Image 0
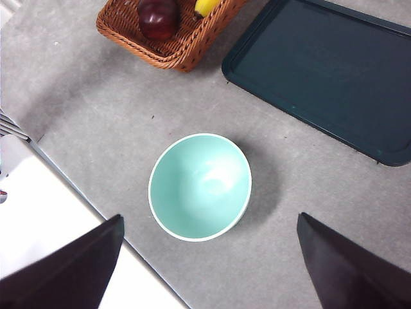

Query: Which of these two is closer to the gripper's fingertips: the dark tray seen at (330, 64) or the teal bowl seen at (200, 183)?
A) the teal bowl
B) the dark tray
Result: A
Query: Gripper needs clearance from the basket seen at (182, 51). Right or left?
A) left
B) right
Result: B
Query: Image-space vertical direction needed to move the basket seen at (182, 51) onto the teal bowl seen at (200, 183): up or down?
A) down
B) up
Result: A
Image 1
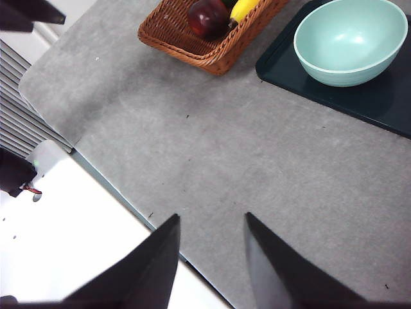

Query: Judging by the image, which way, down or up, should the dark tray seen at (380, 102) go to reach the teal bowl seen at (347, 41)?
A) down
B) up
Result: B
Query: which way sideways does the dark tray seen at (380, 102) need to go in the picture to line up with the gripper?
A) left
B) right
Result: A
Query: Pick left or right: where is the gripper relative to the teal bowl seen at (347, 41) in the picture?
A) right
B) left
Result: B
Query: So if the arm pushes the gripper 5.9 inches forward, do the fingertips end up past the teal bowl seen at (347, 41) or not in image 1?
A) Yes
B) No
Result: B
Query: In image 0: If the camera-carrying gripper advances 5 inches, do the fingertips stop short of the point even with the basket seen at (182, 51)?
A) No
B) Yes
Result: B
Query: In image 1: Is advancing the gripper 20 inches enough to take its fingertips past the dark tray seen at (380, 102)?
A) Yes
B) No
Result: A
